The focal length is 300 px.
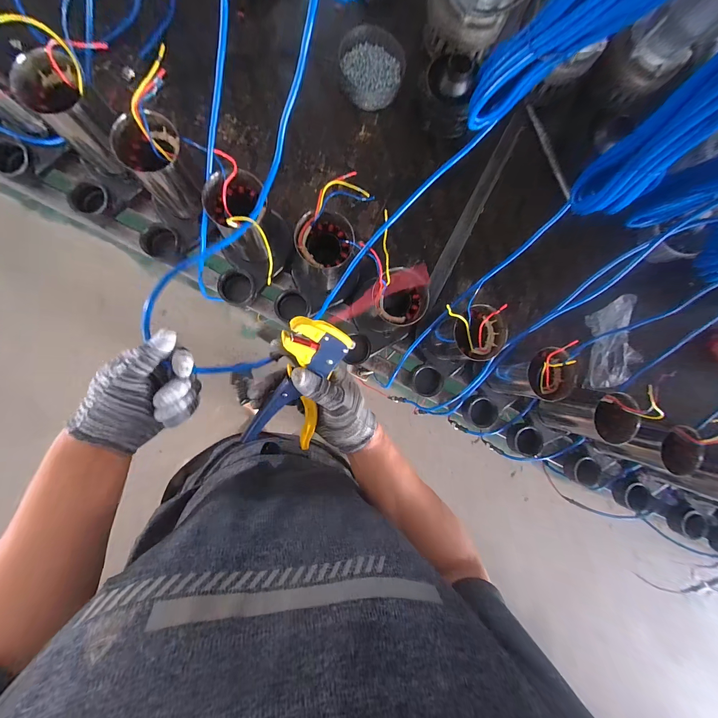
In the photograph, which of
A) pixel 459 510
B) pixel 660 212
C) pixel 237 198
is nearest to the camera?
pixel 660 212

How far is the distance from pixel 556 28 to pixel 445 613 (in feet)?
1.630

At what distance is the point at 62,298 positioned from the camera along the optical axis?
160.8 cm

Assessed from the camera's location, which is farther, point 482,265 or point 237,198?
point 482,265

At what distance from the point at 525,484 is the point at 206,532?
1704 mm

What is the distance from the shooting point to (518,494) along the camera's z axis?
1.606 meters

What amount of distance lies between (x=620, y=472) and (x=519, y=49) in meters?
0.803

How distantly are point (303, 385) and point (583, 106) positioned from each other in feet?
2.997

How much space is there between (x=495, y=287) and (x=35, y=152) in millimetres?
909

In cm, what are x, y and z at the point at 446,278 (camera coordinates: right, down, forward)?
(19.4, -17.8, 66.8)

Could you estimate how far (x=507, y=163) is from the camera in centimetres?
66.8

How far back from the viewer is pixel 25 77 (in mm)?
420

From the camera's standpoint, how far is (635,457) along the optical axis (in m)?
0.598

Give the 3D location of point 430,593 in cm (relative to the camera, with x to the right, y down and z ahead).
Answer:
(5.7, 18.8, 24.2)

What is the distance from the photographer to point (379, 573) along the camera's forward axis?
244mm

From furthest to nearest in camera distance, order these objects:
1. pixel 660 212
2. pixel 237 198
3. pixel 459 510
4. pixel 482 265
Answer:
pixel 459 510, pixel 482 265, pixel 237 198, pixel 660 212

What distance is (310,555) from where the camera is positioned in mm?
254

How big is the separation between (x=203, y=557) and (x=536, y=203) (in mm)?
879

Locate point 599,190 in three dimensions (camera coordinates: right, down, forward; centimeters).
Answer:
(27.8, -19.4, 34.8)

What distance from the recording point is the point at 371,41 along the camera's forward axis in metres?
0.626

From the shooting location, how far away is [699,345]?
76.6 centimetres

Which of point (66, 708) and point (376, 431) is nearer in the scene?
point (66, 708)

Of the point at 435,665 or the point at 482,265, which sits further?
the point at 482,265
